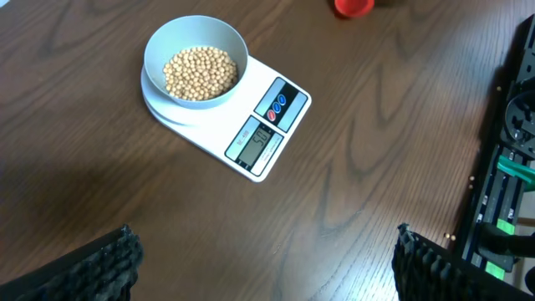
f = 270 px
if the hand moves 65 centimetres straight ahead, does it still fall short of the scale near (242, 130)
A) Yes
B) No
B)
Please give the three-axis offset from the jaws to the small round pale bluish-white bowl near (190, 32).
A) 10 centimetres to the left; 6 centimetres up; 31 centimetres forward
B) 10 centimetres to the right; 6 centimetres down; 31 centimetres forward
C) 10 centimetres to the left; 6 centimetres down; 31 centimetres forward
D) 10 centimetres to the right; 6 centimetres up; 31 centimetres forward
A)
distance left right from fingers to the scale?
A) 4 centimetres to the right
B) 4 centimetres to the left
B)
